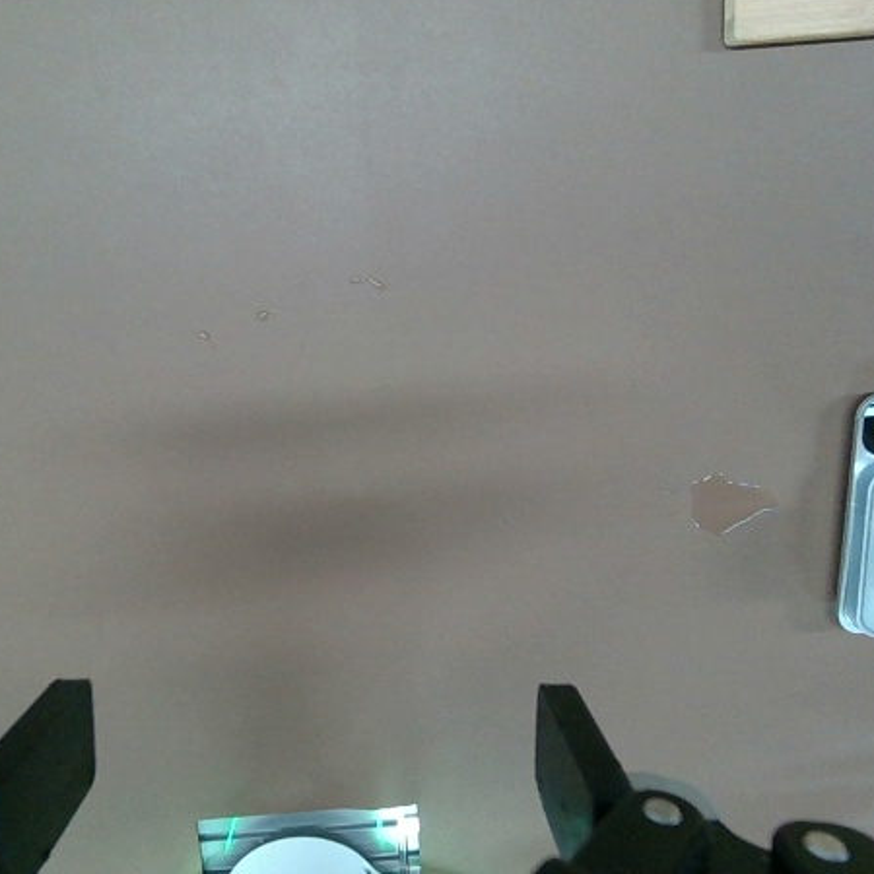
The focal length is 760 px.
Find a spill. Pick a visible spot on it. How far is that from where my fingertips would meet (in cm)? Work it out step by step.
Where the fingertips would meet: at (318, 700), depth ~ 16.4 cm
Spill: at (723, 504), depth ~ 60.2 cm
Forward = object depth - fingertip depth = 60.2 - 16.4 = 43.8 cm
Right of the fingertips ~ 29.8 cm
Down from the fingertips ~ 0.8 cm
Total distance = sqrt(forward**2 + right**2 + down**2) = sqrt(43.8**2 + 29.8**2 + 0.8**2) = 53.0 cm
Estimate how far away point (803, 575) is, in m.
0.620
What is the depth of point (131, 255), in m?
0.540
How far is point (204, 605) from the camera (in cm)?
61.0
